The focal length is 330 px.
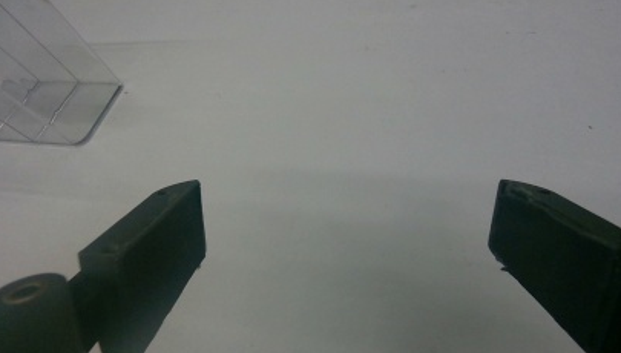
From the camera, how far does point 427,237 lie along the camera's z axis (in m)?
0.149

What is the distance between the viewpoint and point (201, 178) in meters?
0.191

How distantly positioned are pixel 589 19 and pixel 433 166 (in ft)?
0.470

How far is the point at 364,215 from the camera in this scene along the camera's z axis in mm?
160

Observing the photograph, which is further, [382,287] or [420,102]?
[420,102]

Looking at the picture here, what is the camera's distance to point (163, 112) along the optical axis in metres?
0.225

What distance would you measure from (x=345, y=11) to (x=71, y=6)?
288 mm

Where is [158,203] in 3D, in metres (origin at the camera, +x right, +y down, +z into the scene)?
(-0.036, 0.006, 0.080)

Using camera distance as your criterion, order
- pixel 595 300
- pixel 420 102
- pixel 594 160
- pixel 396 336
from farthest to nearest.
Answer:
pixel 420 102 → pixel 594 160 → pixel 396 336 → pixel 595 300

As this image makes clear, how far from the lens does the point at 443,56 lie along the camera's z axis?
0.204m

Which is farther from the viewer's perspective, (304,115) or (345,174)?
(304,115)

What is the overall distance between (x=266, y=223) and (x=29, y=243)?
13.9 cm

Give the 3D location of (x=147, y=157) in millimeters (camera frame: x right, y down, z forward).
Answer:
(-100, -12, 207)

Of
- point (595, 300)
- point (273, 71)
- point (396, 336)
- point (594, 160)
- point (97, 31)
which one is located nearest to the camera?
point (595, 300)

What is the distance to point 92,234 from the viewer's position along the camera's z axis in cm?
18.5

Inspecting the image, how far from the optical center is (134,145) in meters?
0.215

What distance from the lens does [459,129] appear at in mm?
175

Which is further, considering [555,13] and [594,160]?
[555,13]

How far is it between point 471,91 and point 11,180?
29.4cm

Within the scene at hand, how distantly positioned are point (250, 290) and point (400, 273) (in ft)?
0.221

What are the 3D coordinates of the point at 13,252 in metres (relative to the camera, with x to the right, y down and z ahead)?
(-0.167, 0.043, 0.189)

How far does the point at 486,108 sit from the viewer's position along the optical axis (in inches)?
7.03

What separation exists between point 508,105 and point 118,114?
0.248 meters
